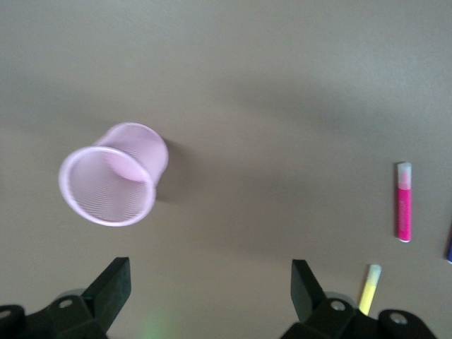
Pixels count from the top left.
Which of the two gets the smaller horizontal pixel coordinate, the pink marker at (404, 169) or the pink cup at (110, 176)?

the pink cup

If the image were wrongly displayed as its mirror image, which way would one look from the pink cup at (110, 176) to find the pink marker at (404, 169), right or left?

left

